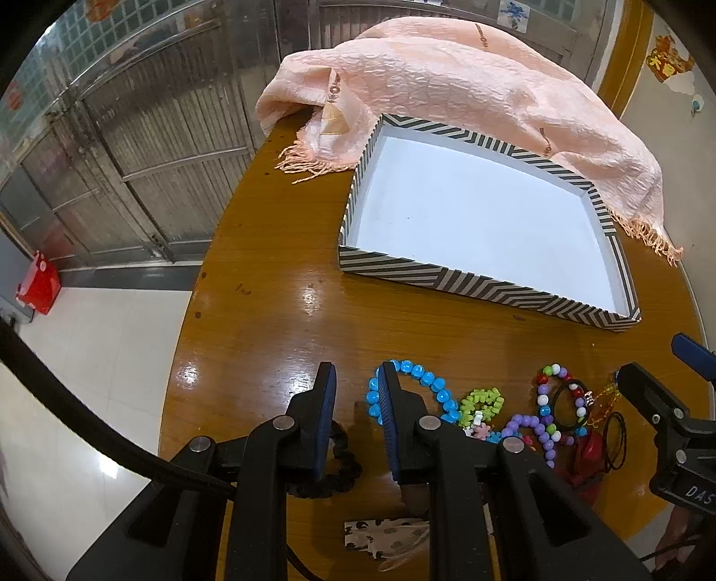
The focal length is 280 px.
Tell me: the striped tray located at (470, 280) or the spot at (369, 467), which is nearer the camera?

The spot at (369, 467).

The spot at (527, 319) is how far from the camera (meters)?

Approximately 0.215 m.

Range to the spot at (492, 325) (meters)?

Approximately 0.213 m.

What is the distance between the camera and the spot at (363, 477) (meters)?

Approximately 0.161 m.

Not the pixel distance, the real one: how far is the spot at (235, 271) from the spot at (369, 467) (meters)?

Approximately 0.199 m.

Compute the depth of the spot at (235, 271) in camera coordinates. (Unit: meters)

Approximately 0.234 m.

